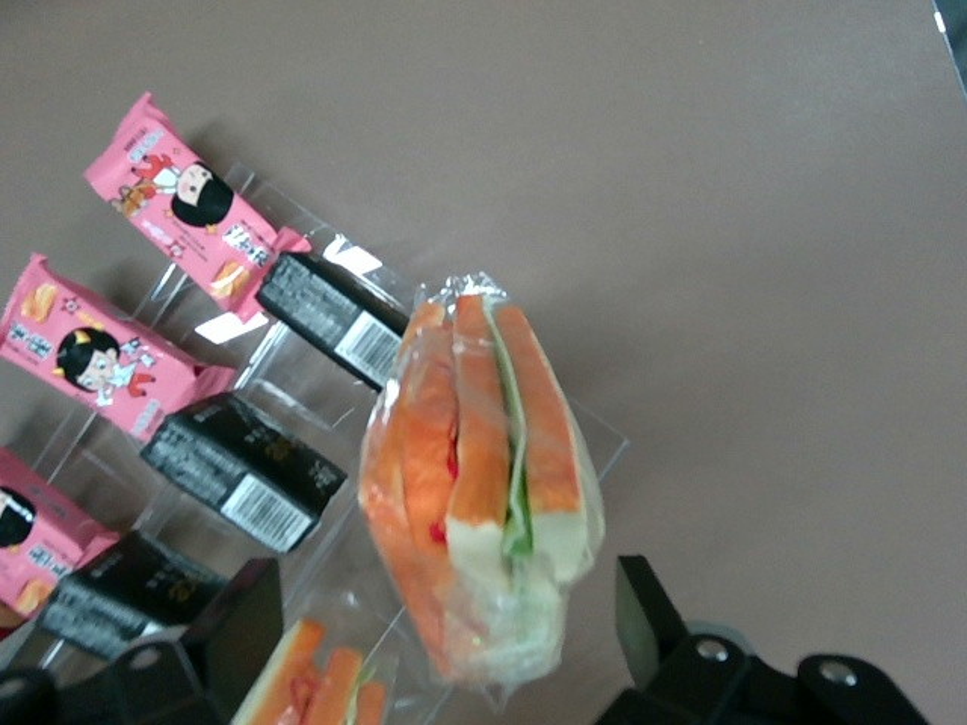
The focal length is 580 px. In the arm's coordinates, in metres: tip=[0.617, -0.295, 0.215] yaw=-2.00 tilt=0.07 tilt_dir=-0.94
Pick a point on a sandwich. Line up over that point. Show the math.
Sandwich: at (481, 490)
Going straight down, the gripper lands at: (453, 563)
Offset right in the image ≈ 0.007 m
Offset up in the image ≈ 0.025 m
Image right, in the arm's axes = (cos(yaw), sin(yaw)) = (cos(-2.00), sin(-2.00)) = (-0.416, -0.909)
Image up, in the arm's axes = (-sin(yaw), cos(yaw)) = (0.909, -0.416)
Move = offset right * image right + offset up * image up = 0.007 * (-0.416, -0.909) + 0.025 * (0.909, -0.416) = (0.020, -0.017) m
New position = tip + move = (0.617, -0.295) + (0.020, -0.017) = (0.637, -0.312) m
Length of the move = sqrt(0.020^2 + (-0.017)^2) = 0.026 m
Already lined up (within 0.02 m)? 0.026 >= 0.02, so no
